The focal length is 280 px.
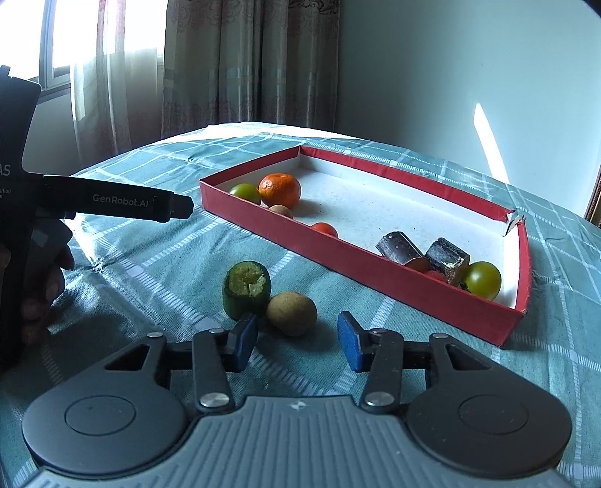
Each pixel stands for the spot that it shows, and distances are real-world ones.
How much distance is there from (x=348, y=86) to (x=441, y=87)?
470 millimetres

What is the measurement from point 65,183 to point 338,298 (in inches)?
7.54

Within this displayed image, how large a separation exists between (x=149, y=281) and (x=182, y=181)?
0.213 m

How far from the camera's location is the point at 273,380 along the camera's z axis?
141 millimetres

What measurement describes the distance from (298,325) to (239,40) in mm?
999

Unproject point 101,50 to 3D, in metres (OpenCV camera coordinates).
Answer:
(-0.626, -0.637, 0.557)

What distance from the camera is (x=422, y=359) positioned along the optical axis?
81mm

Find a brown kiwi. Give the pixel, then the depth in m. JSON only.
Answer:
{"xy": [292, 313], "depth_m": 0.155}

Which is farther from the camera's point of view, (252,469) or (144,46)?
(144,46)

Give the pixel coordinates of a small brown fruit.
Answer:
(282, 211)

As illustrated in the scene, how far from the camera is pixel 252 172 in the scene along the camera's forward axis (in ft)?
1.110

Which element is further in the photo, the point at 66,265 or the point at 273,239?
the point at 273,239

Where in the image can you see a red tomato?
[325,229]

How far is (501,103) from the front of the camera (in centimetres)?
71.6

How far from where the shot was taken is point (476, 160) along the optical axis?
2.924 feet

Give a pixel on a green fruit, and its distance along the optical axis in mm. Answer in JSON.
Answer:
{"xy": [245, 192], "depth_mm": 266}

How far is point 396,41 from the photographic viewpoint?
90.5cm

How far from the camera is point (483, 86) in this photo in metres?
0.738

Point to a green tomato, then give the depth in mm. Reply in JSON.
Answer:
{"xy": [482, 278], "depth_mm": 174}

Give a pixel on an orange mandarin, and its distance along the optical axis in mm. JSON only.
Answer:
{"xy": [280, 188], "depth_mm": 278}

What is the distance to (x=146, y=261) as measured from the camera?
0.712 feet

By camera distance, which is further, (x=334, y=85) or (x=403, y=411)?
(x=334, y=85)

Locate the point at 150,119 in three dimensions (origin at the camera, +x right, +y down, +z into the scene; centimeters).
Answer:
(-50.6, -45.1, 80.3)
